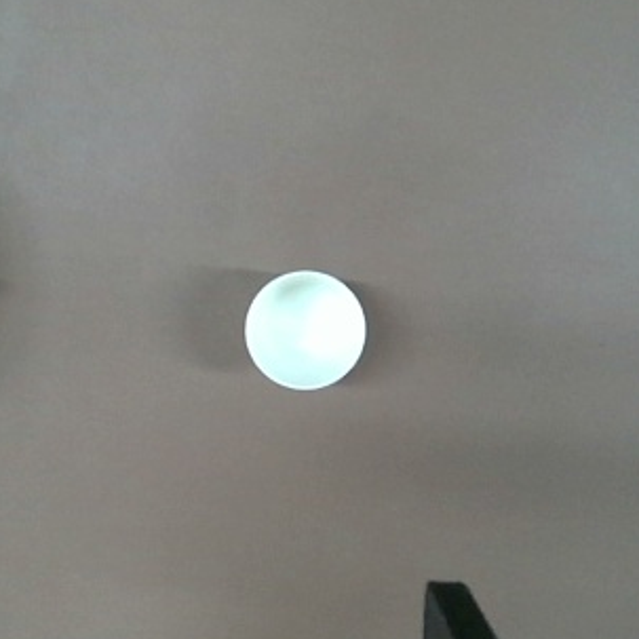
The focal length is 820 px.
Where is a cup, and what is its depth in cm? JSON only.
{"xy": [304, 319], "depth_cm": 54.5}
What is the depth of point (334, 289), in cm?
53.2
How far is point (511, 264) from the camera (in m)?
0.599
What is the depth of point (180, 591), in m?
0.642
